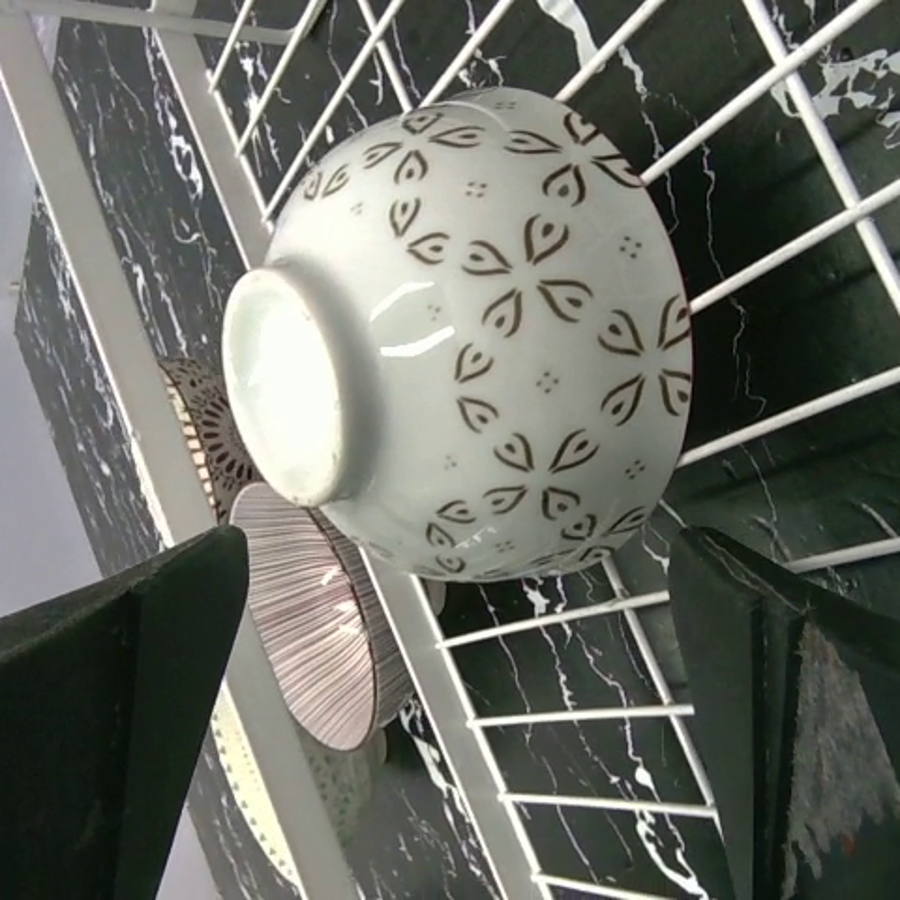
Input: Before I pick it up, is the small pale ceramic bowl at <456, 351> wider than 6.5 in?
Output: no
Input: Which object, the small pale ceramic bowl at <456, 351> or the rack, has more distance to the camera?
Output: rack
